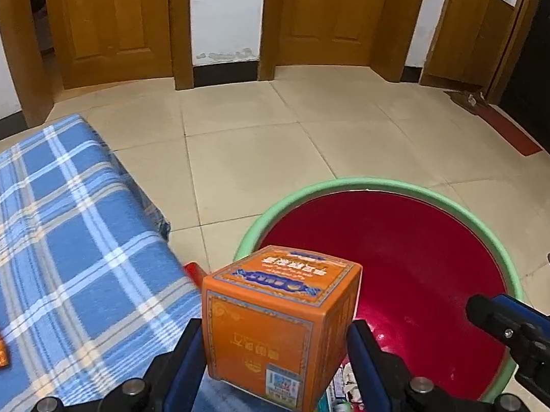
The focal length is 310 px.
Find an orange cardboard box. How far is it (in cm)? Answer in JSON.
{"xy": [281, 321], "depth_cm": 9.3}
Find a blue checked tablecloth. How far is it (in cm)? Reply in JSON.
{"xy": [57, 239], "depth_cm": 18.7}
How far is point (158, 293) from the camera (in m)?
0.172
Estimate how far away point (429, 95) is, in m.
1.755
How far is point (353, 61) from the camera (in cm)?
184.4
